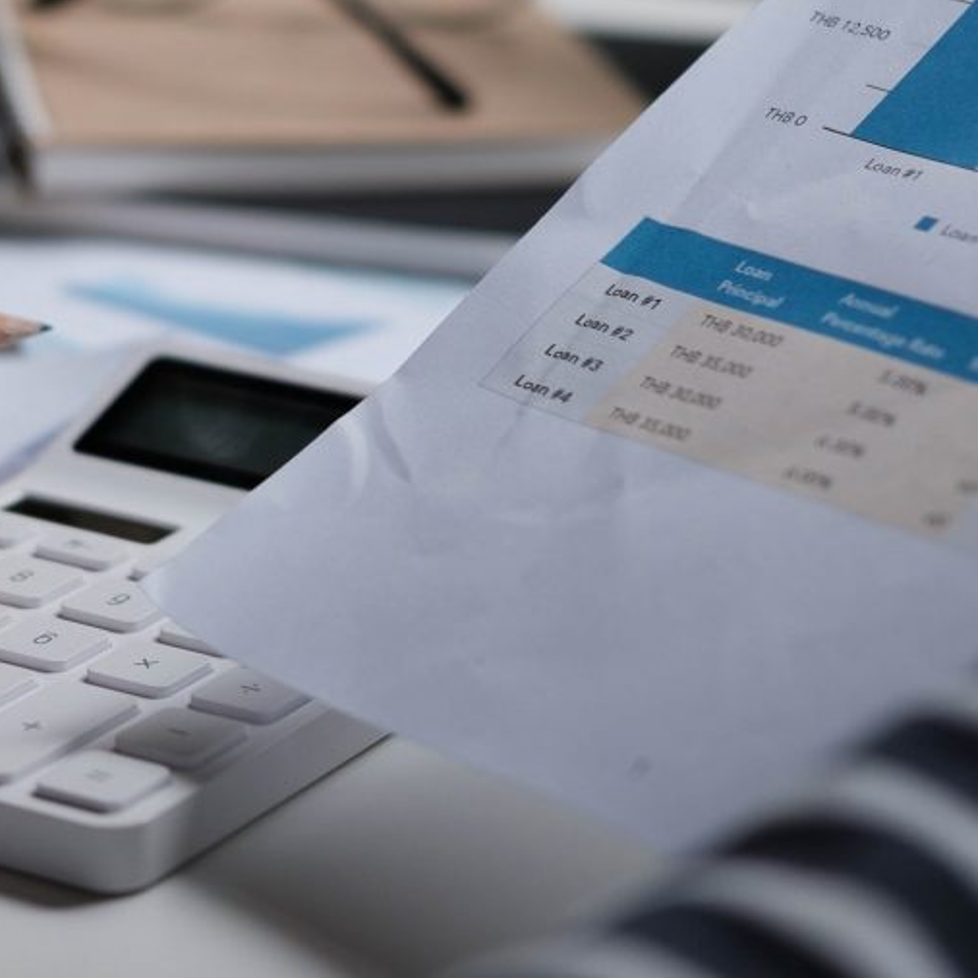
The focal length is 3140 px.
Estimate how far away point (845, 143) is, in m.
0.519
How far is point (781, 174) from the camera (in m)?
0.519
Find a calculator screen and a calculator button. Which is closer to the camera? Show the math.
Calculator screen: pixel (211, 422), depth ≈ 57.3 cm
Calculator button: pixel (33, 733), depth ≈ 49.4 cm
Comparison: 49.4 < 57.3
Closer: calculator button
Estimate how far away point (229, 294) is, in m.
0.713
